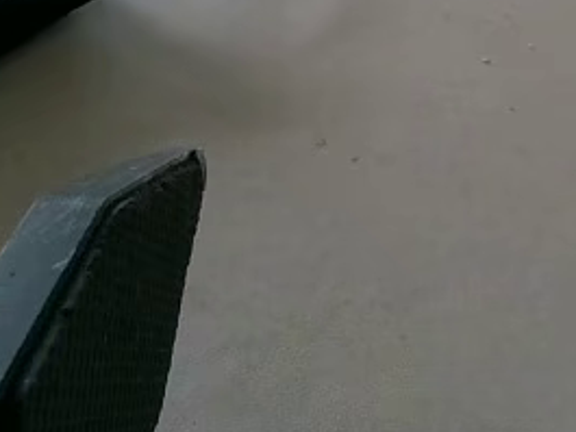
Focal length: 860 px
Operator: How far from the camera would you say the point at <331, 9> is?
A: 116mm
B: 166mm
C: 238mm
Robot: C
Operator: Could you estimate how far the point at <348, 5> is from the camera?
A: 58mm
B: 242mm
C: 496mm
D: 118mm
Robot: B
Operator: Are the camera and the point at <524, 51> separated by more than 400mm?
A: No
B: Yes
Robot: A
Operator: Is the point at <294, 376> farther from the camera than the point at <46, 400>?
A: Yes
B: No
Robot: A
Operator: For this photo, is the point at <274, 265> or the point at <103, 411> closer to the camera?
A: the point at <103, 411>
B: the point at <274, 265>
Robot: A
